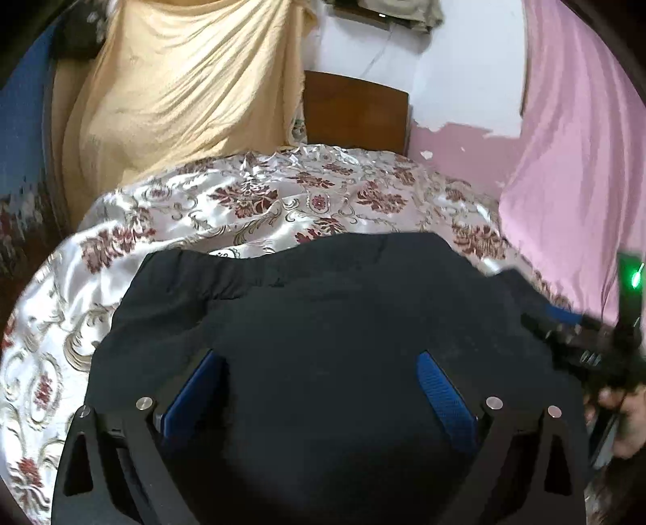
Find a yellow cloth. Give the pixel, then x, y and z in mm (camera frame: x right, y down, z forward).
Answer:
(182,93), at (-562, -769, 685)

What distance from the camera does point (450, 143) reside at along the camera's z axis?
1.10 meters

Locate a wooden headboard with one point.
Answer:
[355, 109]

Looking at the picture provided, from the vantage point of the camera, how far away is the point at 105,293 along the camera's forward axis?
0.23 meters

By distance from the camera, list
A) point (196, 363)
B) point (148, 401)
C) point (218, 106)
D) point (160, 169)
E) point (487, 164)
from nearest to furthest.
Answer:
point (148, 401)
point (196, 363)
point (160, 169)
point (218, 106)
point (487, 164)

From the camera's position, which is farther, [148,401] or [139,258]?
[139,258]

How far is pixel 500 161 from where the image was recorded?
0.80 metres

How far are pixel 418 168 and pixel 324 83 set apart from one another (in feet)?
2.46

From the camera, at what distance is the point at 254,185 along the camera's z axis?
55.1 cm

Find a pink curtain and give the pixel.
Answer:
(573, 141)

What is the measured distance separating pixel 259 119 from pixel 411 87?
1114 mm

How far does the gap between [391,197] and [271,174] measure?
0.39 metres

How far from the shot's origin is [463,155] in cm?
102.0

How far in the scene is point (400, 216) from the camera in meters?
0.56

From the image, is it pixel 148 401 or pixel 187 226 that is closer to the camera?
pixel 148 401

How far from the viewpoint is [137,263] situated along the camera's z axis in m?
0.27

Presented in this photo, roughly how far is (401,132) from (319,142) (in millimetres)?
581

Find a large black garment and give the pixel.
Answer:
[323, 323]

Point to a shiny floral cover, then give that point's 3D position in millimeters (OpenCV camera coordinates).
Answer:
[283,202], at (-76, -166, 507)

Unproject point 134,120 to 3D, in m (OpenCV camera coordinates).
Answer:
(-0.699, -0.608, 0.594)

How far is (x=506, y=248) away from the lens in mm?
469

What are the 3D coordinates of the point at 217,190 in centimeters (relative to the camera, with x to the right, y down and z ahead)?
(-23.2, -20.5, 50.6)
